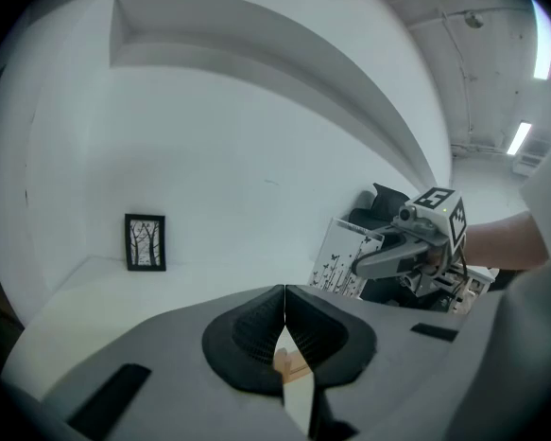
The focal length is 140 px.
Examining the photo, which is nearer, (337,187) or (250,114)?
(250,114)

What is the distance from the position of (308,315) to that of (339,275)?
0.342ft

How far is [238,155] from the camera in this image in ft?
1.255

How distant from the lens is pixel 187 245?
387mm

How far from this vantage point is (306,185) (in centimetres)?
50.1

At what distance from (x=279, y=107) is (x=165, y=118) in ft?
1.092

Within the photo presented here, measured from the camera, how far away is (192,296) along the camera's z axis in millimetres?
420

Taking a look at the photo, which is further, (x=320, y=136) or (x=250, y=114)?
(x=320, y=136)

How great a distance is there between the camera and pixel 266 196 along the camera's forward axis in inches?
17.72

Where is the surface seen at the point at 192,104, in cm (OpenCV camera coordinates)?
(-22.8, -30.7, 28.9)

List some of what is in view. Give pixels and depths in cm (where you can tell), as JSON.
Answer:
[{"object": "card", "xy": [340, 257], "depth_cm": 15.8}, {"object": "holder", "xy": [288, 360]}]

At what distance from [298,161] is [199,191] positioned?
326 mm

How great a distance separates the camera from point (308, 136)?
44.9cm

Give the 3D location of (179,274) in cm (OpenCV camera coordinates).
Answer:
(-30.0, 17.0, 38.8)

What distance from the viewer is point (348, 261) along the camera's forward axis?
16.0 centimetres

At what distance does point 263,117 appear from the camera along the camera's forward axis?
1.229 ft

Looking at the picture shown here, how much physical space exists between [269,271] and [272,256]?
60mm
